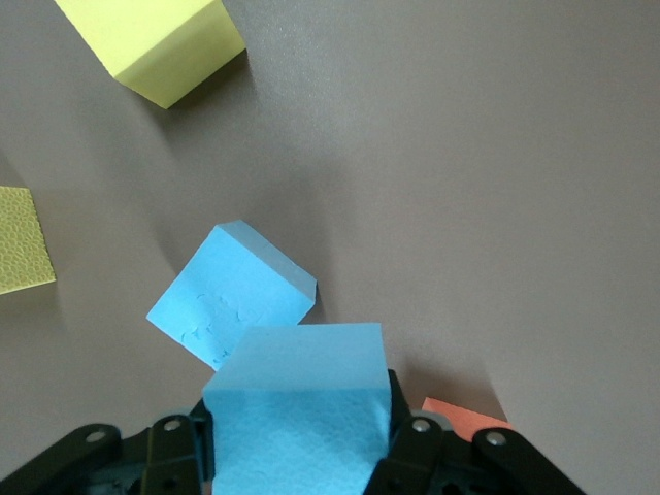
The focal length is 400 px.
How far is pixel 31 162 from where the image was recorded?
0.804 feet

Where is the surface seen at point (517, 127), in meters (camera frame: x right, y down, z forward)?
(0.113, -0.077, 0.245)

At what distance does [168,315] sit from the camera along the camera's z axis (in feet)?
0.637

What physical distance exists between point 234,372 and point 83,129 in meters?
0.202

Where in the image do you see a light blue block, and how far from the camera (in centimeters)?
(300, 414), 11.8 centimeters

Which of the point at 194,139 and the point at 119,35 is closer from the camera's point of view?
the point at 119,35

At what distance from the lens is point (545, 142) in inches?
9.70

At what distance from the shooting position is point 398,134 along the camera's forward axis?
24.5 cm

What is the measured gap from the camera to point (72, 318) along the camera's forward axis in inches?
10.11

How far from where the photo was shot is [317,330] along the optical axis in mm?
164

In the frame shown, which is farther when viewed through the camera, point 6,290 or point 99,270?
point 99,270

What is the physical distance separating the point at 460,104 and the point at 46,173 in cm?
25.9

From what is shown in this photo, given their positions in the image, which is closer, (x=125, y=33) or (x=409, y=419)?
(x=409, y=419)

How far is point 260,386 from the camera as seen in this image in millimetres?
120

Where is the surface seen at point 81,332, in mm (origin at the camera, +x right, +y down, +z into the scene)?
(-164, 53, 258)

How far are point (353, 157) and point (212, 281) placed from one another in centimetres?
11.4

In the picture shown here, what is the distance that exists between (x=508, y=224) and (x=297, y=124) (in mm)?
146

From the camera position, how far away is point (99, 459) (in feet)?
0.332
